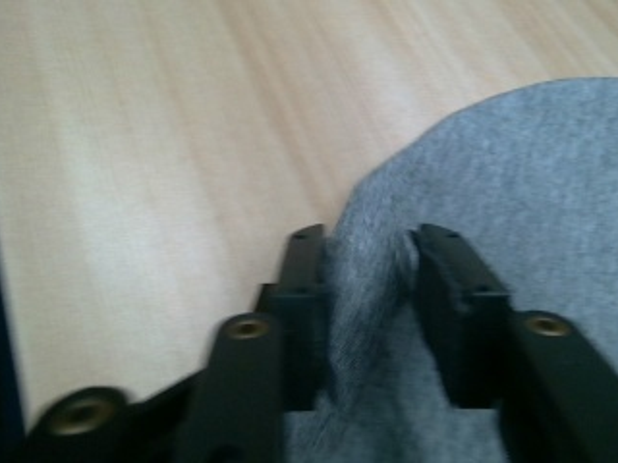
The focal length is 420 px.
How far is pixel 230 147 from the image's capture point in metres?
0.130

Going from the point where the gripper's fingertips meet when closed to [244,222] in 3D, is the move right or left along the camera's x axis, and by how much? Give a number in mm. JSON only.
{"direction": "left", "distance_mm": 35}

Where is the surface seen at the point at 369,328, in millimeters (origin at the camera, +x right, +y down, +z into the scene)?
(13, 20, 87)

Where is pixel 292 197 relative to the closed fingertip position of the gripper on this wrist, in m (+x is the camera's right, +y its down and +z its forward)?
(-0.021, -0.016, 0.012)

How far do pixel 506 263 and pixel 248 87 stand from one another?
9.6cm

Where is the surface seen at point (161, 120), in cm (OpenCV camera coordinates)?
(-4.6, -3.5, 13.4)

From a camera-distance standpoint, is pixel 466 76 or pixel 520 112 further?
pixel 466 76

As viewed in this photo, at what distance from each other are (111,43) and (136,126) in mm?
36

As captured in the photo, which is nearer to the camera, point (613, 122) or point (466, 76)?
point (613, 122)

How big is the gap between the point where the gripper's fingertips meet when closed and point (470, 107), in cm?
5.3

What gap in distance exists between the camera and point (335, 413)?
0.270ft

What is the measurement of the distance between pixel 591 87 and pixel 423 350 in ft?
0.308

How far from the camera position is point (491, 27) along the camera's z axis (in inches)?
5.71

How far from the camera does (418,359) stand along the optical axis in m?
0.087

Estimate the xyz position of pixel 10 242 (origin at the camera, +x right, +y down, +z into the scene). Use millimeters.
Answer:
(-82, 3, 121)

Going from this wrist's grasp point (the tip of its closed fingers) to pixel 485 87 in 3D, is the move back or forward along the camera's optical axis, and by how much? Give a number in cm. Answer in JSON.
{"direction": "forward", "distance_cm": 2.5}

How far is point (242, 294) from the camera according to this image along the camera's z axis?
11.4cm

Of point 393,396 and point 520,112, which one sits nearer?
point 393,396

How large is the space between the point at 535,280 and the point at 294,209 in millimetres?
66

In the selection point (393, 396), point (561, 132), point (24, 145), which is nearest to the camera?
point (393, 396)

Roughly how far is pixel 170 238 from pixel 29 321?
40 mm

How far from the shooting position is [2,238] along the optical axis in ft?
0.397

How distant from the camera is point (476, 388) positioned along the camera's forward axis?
71mm

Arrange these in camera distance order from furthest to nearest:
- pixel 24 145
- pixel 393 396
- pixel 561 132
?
1. pixel 24 145
2. pixel 561 132
3. pixel 393 396

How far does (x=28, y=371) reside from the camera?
0.108 m

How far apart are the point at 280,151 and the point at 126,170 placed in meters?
0.046

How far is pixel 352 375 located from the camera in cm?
8.4
